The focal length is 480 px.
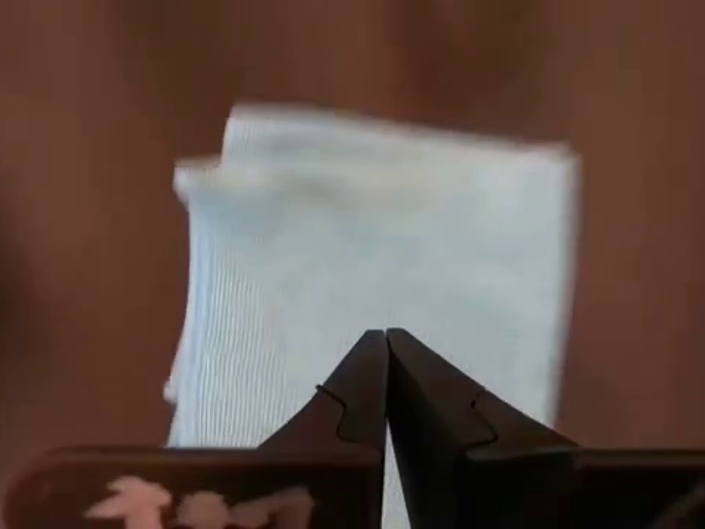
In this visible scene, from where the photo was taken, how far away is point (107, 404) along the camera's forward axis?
21.4 cm

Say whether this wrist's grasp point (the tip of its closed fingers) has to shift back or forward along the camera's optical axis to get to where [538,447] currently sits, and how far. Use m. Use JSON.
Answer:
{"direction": "back", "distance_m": 0.053}

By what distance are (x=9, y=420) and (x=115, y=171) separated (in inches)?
5.17

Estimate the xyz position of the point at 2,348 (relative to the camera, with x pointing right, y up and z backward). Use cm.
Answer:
(-17.3, -4.2, -22.7)

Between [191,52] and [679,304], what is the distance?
0.23 meters

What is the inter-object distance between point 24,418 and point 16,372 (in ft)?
0.07

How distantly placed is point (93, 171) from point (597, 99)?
22.7 cm

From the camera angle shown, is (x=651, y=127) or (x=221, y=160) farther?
(x=221, y=160)

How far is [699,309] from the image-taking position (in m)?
0.18

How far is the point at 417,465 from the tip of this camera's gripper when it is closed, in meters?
0.03

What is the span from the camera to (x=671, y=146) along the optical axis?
0.603 ft

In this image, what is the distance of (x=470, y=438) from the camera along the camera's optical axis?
6.0cm

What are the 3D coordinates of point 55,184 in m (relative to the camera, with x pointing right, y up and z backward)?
(-0.148, 0.040, -0.231)

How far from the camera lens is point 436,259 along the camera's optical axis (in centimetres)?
19.3

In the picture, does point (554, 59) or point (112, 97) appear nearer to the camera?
point (554, 59)

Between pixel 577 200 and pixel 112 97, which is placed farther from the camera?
pixel 112 97

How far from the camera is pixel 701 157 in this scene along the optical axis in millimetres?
181

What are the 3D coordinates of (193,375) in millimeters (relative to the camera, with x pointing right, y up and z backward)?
(-70, -49, -207)

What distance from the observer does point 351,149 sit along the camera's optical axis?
0.20m

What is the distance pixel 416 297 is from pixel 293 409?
6.9 cm

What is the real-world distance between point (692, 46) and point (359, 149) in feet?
0.44

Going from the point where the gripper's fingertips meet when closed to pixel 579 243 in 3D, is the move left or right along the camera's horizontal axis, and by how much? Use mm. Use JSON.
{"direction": "right", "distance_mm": 80}

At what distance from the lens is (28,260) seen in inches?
9.04

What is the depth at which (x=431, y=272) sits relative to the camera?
19.3cm

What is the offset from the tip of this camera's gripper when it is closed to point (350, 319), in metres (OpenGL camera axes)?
(-0.008, -0.003, -0.086)
